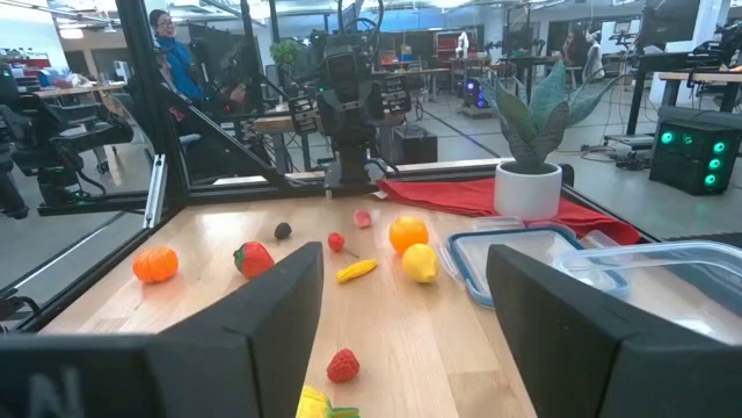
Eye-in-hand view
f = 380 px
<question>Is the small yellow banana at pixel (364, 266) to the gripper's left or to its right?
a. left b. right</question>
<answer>a.</answer>
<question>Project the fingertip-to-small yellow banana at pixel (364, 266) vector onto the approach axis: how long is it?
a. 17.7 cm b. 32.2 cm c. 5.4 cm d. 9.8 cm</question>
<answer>b.</answer>
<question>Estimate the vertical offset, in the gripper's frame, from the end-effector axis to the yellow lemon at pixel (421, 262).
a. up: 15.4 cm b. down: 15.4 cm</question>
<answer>b.</answer>
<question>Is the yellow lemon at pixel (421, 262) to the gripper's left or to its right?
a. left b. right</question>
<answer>b.</answer>
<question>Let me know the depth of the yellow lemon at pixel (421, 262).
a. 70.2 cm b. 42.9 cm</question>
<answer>b.</answer>
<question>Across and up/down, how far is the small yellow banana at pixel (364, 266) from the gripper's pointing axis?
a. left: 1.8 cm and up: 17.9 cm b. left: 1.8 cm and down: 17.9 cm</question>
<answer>b.</answer>
